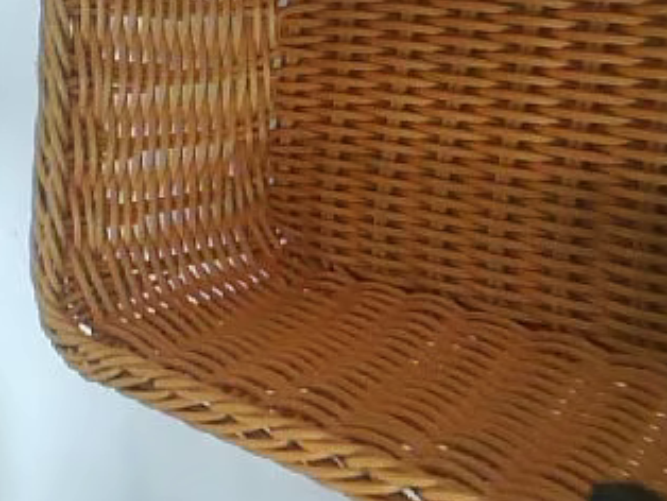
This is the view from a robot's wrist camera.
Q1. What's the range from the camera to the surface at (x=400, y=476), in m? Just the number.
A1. 0.261

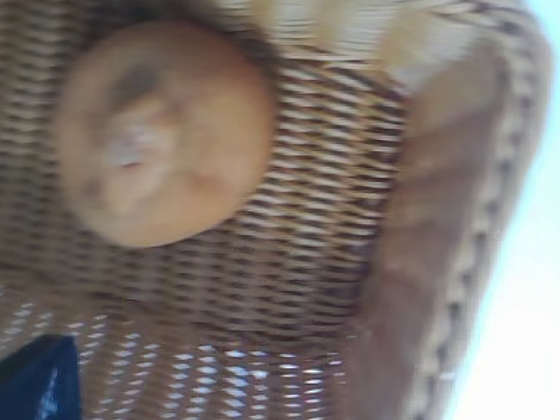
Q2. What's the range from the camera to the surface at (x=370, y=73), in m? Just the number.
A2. 0.293

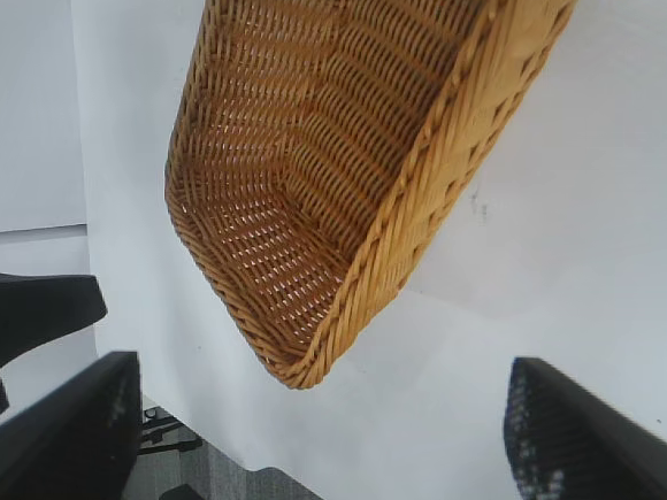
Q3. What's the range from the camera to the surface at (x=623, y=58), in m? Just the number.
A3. 0.251

